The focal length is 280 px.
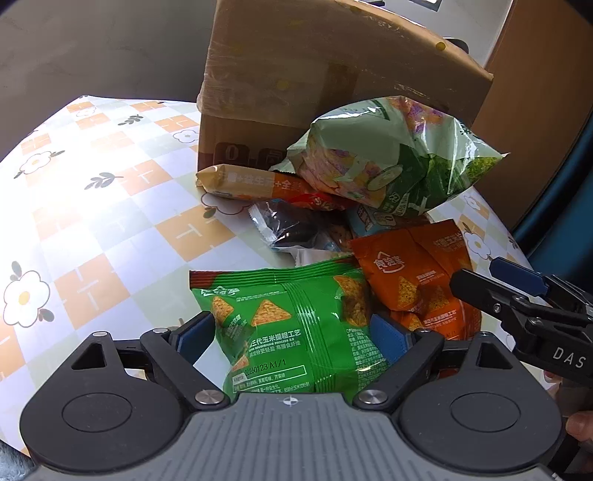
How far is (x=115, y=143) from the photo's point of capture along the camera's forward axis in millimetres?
275

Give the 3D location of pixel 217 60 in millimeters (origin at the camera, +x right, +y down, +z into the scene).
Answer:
(-62, -150, 173)

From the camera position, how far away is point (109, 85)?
0.67 metres

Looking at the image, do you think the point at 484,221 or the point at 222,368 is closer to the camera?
the point at 222,368

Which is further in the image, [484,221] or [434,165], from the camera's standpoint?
[484,221]

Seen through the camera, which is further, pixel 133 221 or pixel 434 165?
pixel 133 221

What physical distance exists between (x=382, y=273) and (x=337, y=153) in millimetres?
72

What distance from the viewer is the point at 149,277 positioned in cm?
17.9

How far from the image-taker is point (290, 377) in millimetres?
95

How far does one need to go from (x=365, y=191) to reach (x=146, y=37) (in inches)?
41.27

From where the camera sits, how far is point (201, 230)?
221 millimetres

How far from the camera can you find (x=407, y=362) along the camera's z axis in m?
0.07

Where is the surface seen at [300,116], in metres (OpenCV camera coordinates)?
(0.004, -0.114, 0.217)

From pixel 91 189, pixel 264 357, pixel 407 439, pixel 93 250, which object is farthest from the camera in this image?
pixel 91 189

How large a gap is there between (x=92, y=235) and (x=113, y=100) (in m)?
0.36

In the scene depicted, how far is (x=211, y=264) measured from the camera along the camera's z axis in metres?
0.20

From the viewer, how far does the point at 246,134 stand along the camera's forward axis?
228 mm

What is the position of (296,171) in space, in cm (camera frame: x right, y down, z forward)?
(0.1, -6.3, 21.6)

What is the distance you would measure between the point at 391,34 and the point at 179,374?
0.25 metres

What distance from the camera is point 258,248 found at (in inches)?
8.85

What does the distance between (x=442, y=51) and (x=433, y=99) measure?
0.05 meters

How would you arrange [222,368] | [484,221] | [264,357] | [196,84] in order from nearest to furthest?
1. [264,357]
2. [222,368]
3. [484,221]
4. [196,84]

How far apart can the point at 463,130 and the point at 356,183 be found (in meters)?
0.09
